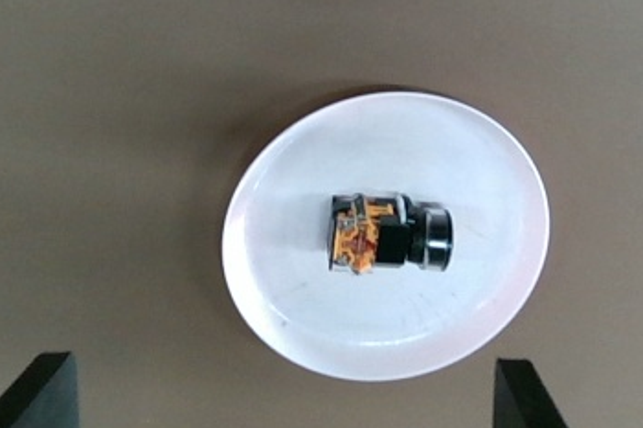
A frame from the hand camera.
To bring the tool in line with the orange switch at x=388, y=230, nudge it right.
Along the tool axis, the orange switch at x=388, y=230 sits beyond the tool tip by 22 cm.
